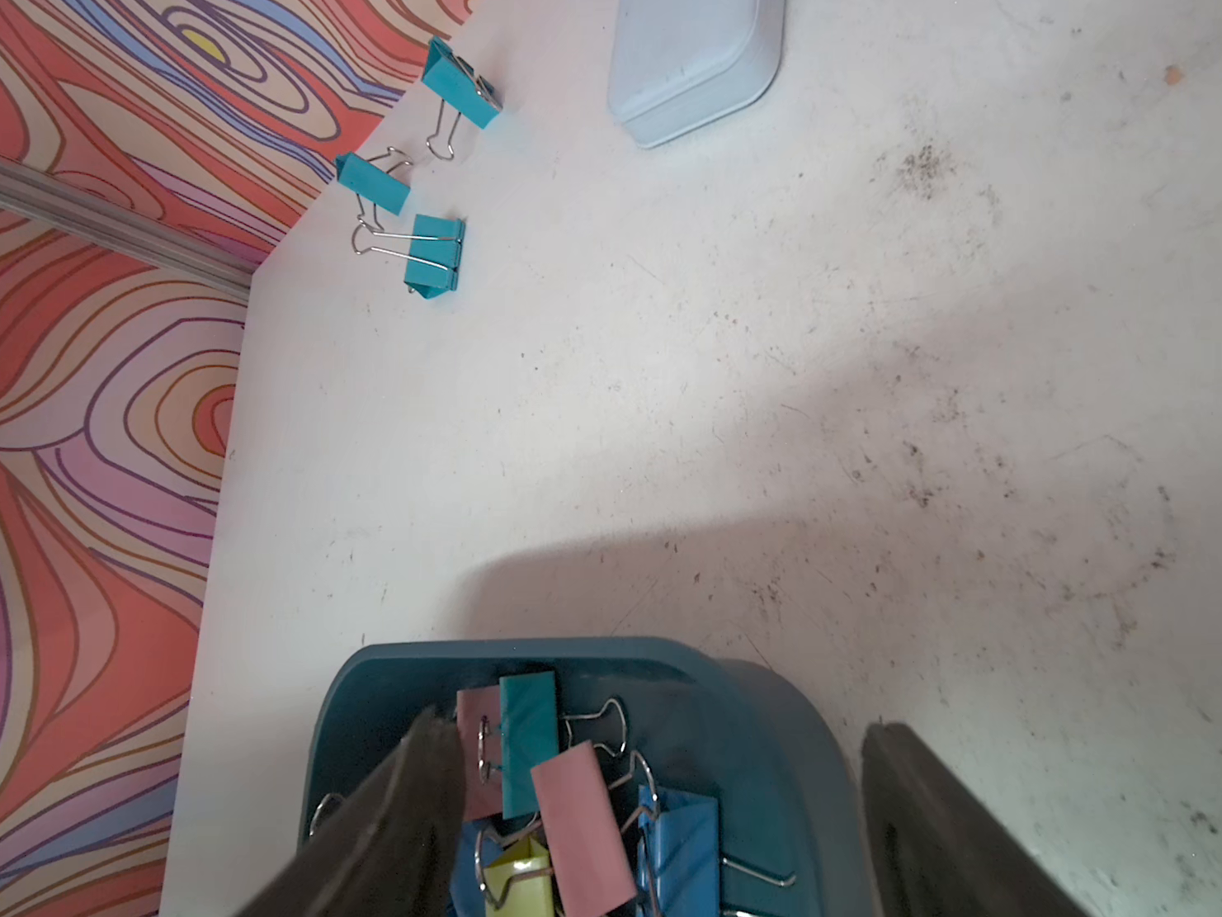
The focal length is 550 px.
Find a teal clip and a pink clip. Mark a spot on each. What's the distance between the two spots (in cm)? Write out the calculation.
Teal clip: pixel (530, 739), depth ≈ 24.3 cm
Pink clip: pixel (596, 886), depth ≈ 20.0 cm
Difference in the image plane ≈ 4.5 cm
Depth difference = 24.3 - 20.0 = 4.3 cm
Straight-line distance = sqrt(difference in the image plane^2 + depth difference^2) = sqrt(4.5^2 + 4.3^2) = 6.2 cm
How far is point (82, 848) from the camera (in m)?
0.493
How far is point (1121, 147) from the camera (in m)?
0.175
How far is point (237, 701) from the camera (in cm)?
47.4
